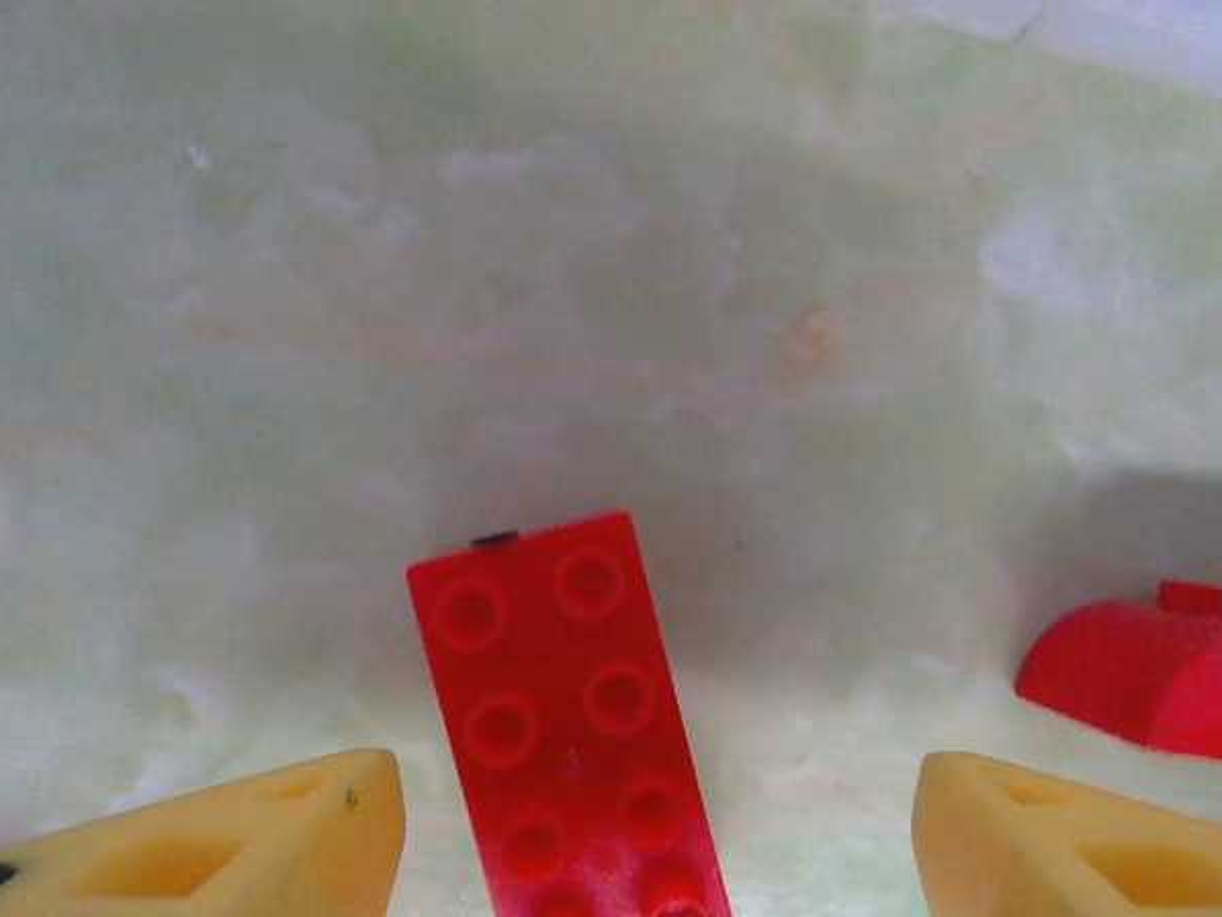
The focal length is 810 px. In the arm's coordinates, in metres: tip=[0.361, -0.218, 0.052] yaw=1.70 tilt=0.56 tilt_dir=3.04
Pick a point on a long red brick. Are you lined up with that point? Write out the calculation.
Long red brick: at (570, 739)
Spot straight below the gripper: (644, 715)
Gap right in the picture: about -0.010 m
Gap up in the picture: about -0.004 m
Picture right, in the arm's axes = (cos(yaw), sin(yaw)) = (cos(1.70), sin(1.70)) = (-0.129, 0.992)
Picture up, in the arm's axes = (-sin(yaw), cos(yaw)) = (-0.992, -0.129)
Move = gap right * picture right + gap up * picture up = -0.010 * (-0.129, 0.992) + (-0.004) * (-0.992, -0.129) = (0.005, -0.009) m
Target = tip + move = (0.361, -0.218) + (0.005, -0.009) = (0.366, -0.227) m
Length of the move = sqrt(0.005^2 + (-0.009)^2) = 0.010 m
Lined up (within 0.02 m)? 0.010 < 0.02, so yes
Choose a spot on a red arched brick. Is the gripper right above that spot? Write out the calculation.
Red arched brick: at (1192, 678)
Spot straight below the gripper: (644, 715)
Gap right in the picture: about 0.072 m
Gap up in the picture: about 0.006 m
Picture right, in the arm's axes = (cos(yaw), sin(yaw)) = (cos(1.70), sin(1.70)) = (-0.129, 0.992)
Picture up, in the arm's axes = (-sin(yaw), cos(yaw)) = (-0.992, -0.129)
Move = gap right * picture right + gap up * picture up = 0.072 * (-0.129, 0.992) + 0.006 * (-0.992, -0.129) = (-0.015, 0.071) m
Target = tip + move = (0.361, -0.218) + (-0.015, 0.071) = (0.346, -0.147) m
Length of the move = sqrt((-0.015)^2 + 0.071^2) = 0.073 m
Lined up (within 0.02 m)? 0.073 >= 0.02, so no
